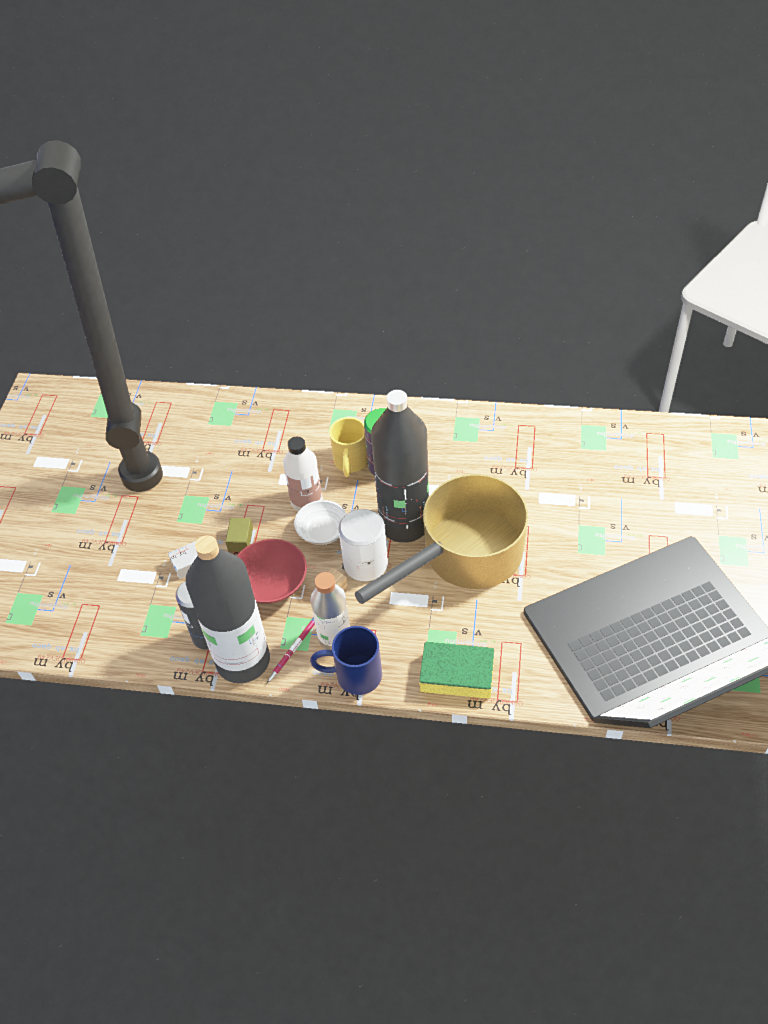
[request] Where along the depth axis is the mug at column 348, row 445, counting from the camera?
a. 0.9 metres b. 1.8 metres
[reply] b. 1.8 metres
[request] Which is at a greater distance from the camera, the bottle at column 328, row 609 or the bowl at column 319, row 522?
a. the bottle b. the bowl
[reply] b. the bowl
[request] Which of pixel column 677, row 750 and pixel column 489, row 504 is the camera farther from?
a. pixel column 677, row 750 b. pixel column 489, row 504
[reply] a. pixel column 677, row 750
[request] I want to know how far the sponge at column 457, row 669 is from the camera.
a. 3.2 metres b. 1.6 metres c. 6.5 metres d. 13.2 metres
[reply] b. 1.6 metres
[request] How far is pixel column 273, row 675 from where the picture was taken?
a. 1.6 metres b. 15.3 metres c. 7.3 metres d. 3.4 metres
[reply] a. 1.6 metres
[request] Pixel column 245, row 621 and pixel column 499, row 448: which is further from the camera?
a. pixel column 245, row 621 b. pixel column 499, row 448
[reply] b. pixel column 499, row 448
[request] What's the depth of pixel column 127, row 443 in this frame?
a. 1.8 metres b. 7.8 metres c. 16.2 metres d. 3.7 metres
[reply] a. 1.8 metres
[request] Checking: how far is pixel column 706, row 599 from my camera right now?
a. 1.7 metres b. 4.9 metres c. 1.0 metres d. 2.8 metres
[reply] a. 1.7 metres
